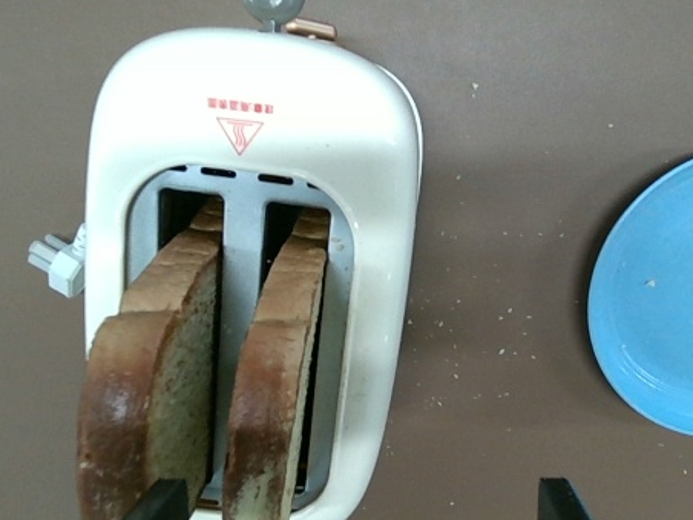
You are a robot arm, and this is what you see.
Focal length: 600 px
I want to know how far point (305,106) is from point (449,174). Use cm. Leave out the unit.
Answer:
17.8
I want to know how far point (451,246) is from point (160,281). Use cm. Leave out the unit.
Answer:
22.5
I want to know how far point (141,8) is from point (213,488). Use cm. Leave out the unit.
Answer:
27.9
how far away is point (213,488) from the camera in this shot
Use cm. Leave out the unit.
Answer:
26.8
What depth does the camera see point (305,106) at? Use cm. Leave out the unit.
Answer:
21.7
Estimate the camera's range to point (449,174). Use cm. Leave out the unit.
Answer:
37.6
